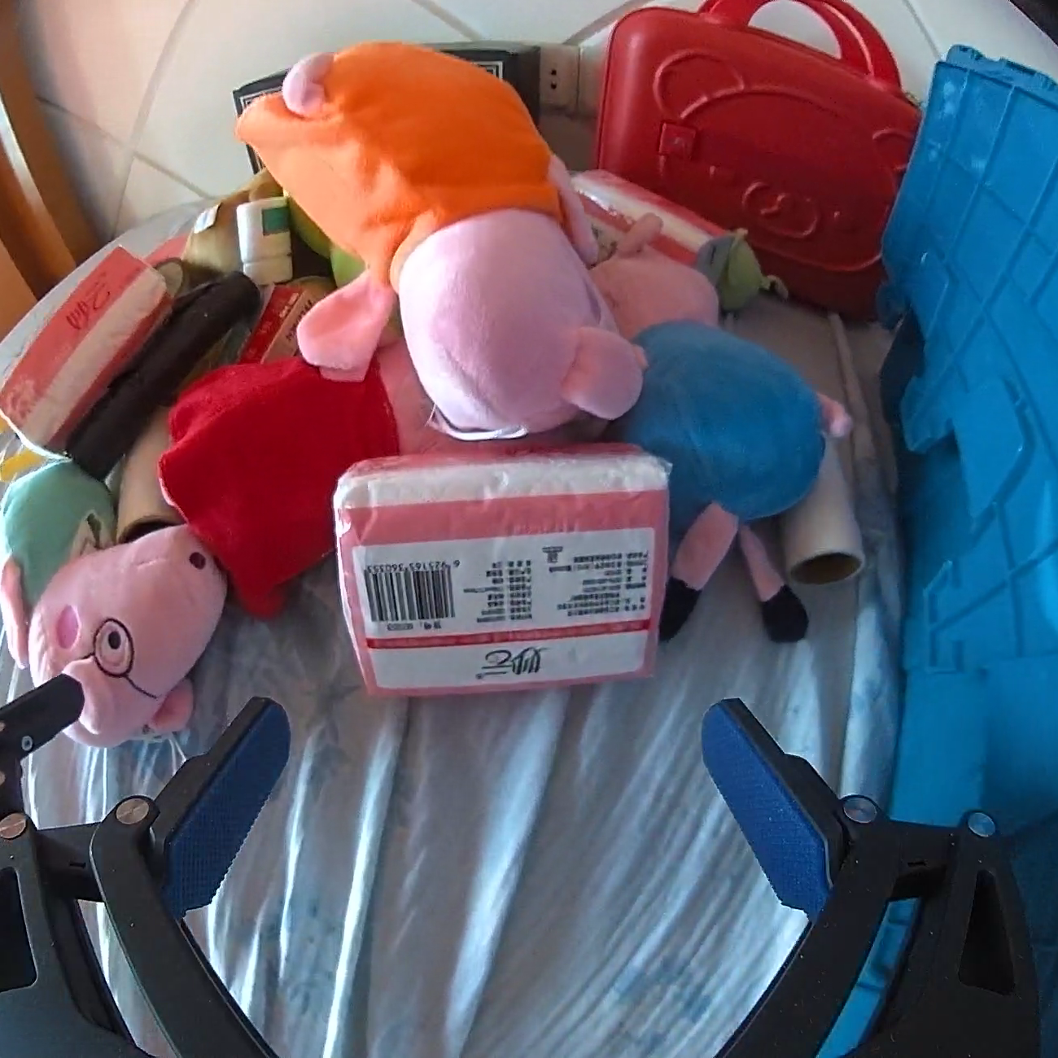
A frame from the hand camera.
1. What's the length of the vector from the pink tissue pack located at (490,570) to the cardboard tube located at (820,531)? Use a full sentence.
The estimated distance from the cardboard tube located at (820,531) to the pink tissue pack located at (490,570) is 165 millimeters.
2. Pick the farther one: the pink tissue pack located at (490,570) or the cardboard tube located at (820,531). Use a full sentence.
As for the pink tissue pack located at (490,570) and the cardboard tube located at (820,531), the farther away is the cardboard tube.
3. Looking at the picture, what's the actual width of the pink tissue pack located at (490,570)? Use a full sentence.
The width of the pink tissue pack located at (490,570) is 113 millimeters.
